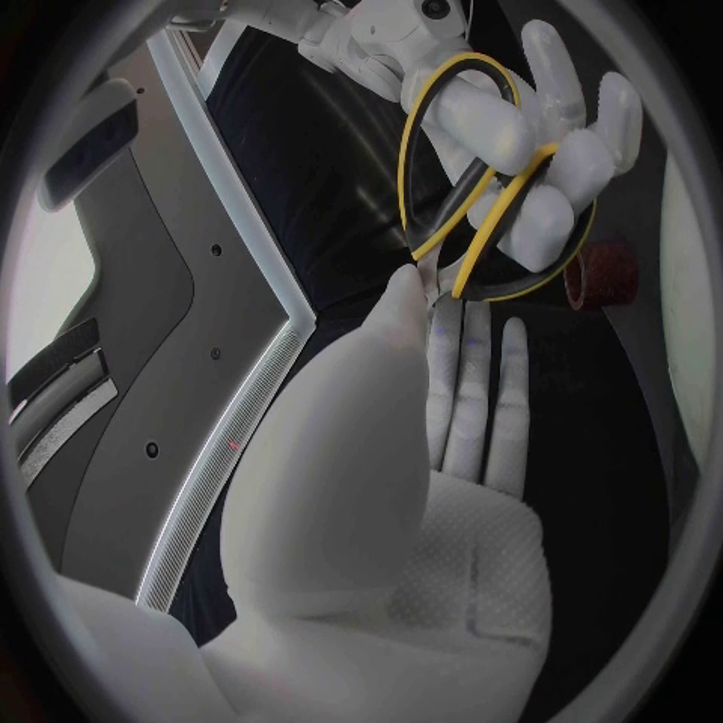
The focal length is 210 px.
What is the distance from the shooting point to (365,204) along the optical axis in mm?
1045

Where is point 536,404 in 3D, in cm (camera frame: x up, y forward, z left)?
(-10.6, 48.9, -53.8)

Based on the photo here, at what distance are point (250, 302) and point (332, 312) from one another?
65.4cm

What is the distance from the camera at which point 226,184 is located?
1120mm

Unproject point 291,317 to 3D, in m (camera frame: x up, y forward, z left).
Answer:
(0.293, 1.586, 0.589)

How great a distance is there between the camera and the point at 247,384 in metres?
1.28

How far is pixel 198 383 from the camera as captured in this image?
1029 mm

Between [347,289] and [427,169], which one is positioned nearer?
[427,169]

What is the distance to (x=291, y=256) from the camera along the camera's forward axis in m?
1.52

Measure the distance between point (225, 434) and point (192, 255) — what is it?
97.4 centimetres

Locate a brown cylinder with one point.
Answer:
(607,271)

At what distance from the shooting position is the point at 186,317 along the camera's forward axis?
0.98 m

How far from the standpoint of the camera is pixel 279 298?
1504mm

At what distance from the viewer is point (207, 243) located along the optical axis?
1.06m

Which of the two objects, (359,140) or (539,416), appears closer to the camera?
(539,416)

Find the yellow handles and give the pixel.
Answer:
(481, 181)

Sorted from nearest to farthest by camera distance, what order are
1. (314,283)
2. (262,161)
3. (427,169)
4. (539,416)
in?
(539,416), (427,169), (262,161), (314,283)

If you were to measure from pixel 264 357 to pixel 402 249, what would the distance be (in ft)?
3.67

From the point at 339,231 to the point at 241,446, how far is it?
4.314 ft
